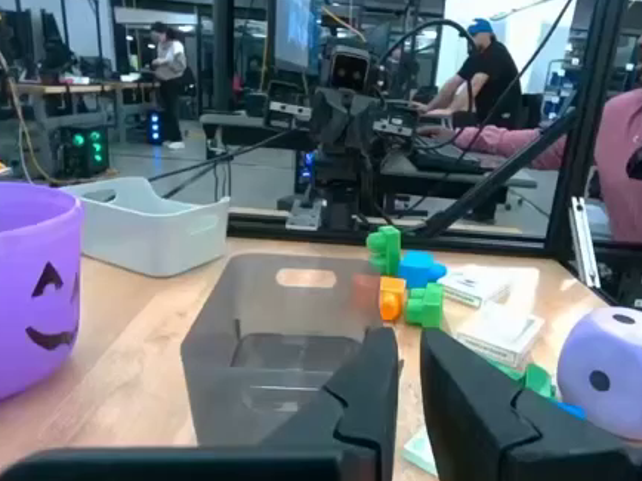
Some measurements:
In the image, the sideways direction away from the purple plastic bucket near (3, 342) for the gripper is right.
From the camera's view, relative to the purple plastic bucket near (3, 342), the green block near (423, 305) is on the right.
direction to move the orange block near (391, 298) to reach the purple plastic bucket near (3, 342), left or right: left
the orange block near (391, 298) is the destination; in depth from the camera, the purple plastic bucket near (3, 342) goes farther
